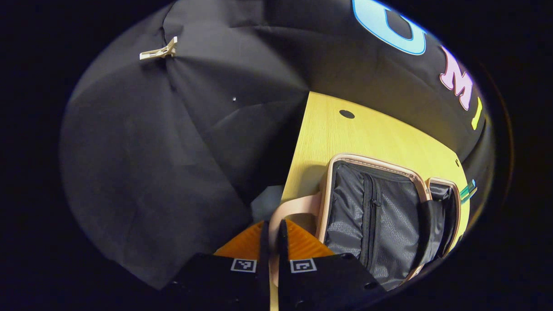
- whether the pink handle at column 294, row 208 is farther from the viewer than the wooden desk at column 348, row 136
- nope
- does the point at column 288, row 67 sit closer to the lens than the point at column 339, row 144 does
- nope
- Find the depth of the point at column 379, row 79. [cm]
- roughly 34.0 centimeters
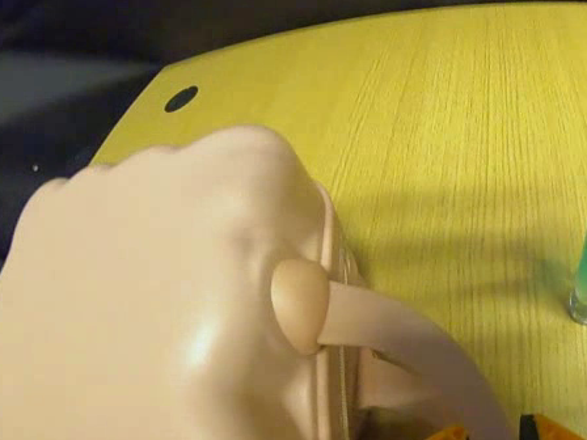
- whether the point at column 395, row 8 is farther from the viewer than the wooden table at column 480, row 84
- yep
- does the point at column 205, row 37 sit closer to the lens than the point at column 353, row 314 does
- nope
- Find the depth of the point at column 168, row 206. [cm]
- roughly 17.4 centimeters
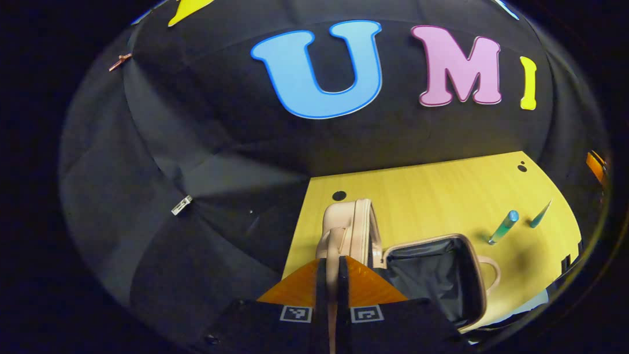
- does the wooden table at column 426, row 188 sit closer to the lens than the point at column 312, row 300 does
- nope
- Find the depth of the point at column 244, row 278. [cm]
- roughly 61.3 centimeters
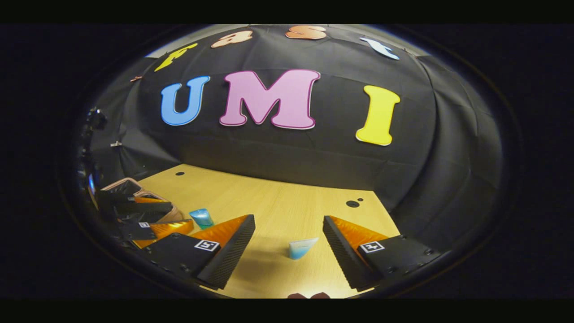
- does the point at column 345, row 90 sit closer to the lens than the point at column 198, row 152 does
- yep
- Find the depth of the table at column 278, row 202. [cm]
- roughly 47.6 centimeters
